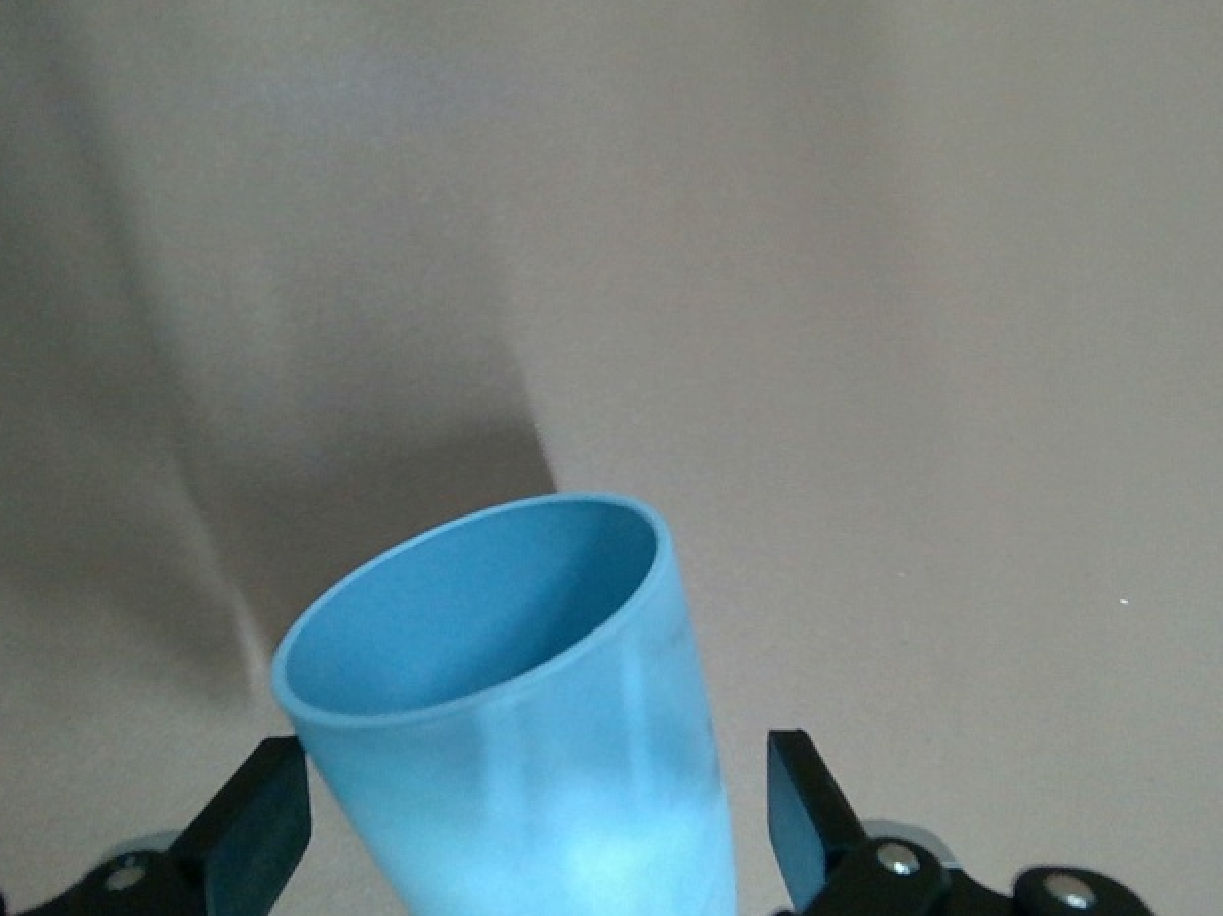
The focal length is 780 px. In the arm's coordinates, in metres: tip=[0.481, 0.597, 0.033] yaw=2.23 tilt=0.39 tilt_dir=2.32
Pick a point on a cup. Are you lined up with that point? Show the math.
Cup: at (545, 783)
Spot straight below the gripper: (538, 745)
Gap right in the image ≈ -0.011 m
Gap up in the image ≈ 0.011 m, after correcting for the viewing angle (in raw pixels, the point is below the landing spot)
Image right, in the arm's axes = (cos(yaw), sin(yaw)) = (cos(2.23), sin(2.23)) = (-0.612, 0.790)
Image up, in the arm's axes = (-sin(yaw), cos(yaw)) = (-0.790, -0.612)
Move = gap right × image right + gap up × image up = -0.011 × (-0.612, 0.790) + 0.011 × (-0.790, -0.612) = (-0.002, -0.015) m
Goal = tip + move = (0.481, 0.597) + (-0.002, -0.015) = (0.479, 0.582) m
Length of the move = √((-0.002)² + (-0.015)²) = 0.015 m
Lined up (within 0.02 m)? 0.015 < 0.02, so yes
